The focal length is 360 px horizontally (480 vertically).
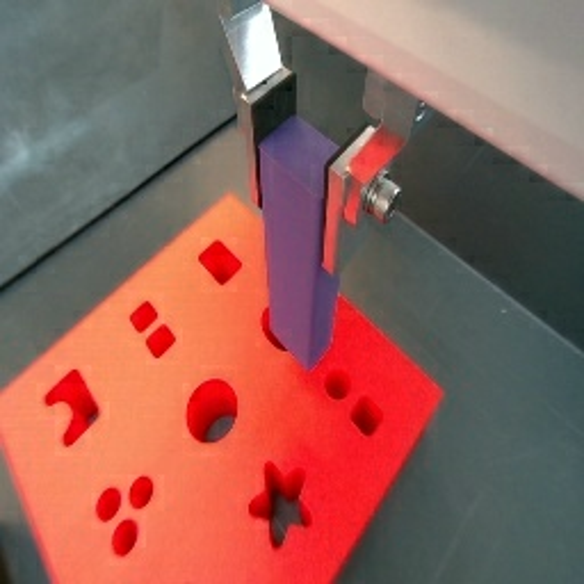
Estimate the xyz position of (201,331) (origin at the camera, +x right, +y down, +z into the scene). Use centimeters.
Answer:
(-6.4, 2.3, 27.1)

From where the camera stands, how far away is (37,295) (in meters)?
0.36

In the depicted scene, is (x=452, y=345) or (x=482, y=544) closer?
(x=482, y=544)

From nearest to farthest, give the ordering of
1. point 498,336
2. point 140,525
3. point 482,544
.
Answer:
point 140,525 < point 482,544 < point 498,336

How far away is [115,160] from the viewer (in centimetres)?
41.2

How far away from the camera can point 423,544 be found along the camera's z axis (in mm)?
243

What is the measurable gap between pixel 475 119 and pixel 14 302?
16.77 inches

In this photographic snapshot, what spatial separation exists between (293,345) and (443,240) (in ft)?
0.78

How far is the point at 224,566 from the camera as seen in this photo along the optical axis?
19.9 centimetres

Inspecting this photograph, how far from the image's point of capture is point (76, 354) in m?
0.27

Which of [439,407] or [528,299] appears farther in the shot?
[528,299]

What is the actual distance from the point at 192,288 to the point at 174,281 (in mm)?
18

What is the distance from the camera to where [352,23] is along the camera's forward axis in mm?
77

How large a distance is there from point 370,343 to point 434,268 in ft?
0.44

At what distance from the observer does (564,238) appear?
28.0 cm

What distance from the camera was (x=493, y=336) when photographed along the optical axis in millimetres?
313

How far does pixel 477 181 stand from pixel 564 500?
0.20 metres

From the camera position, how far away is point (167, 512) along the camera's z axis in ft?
0.70

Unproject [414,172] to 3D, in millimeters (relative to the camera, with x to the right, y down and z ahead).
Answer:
(130, -91, 358)

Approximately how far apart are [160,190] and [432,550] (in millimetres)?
381

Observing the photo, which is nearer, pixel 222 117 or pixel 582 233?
pixel 582 233

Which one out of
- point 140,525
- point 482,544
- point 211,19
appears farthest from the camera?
point 211,19

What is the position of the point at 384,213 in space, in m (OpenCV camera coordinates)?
(0.030, -0.018, 0.106)
